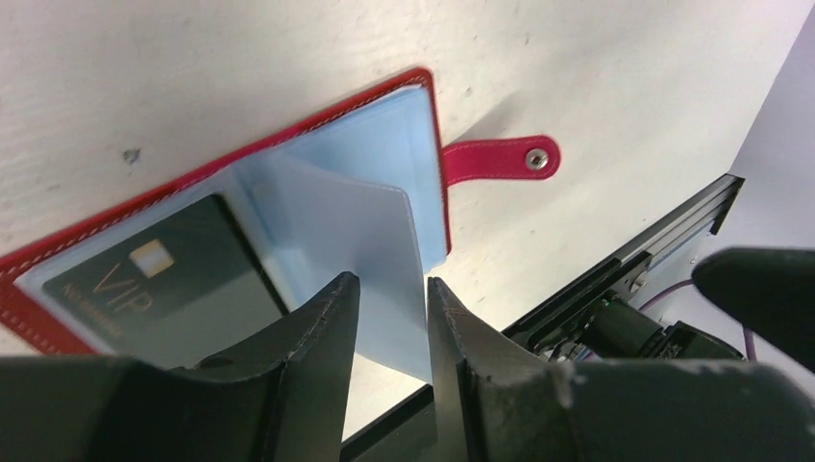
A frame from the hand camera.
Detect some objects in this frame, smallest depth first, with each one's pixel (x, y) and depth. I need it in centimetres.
1. black VIP card: [199, 252], 14.0 cm
2. red leather card holder: [532, 157], 18.6 cm

